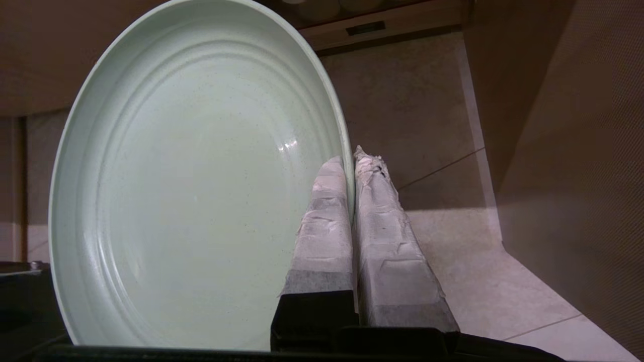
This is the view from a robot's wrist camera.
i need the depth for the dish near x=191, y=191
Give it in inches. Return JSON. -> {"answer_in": 7.3}
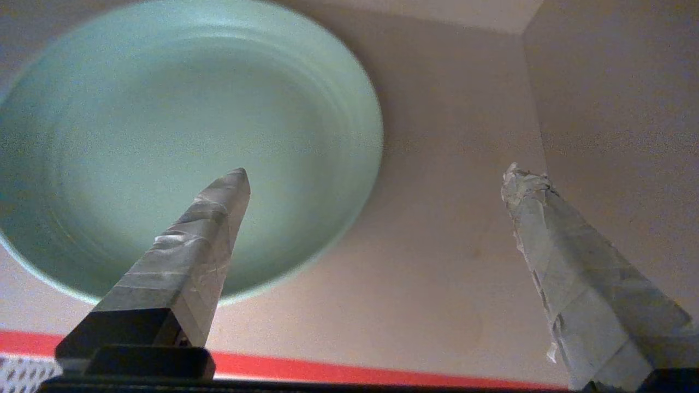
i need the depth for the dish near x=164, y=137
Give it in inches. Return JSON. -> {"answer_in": 8.2}
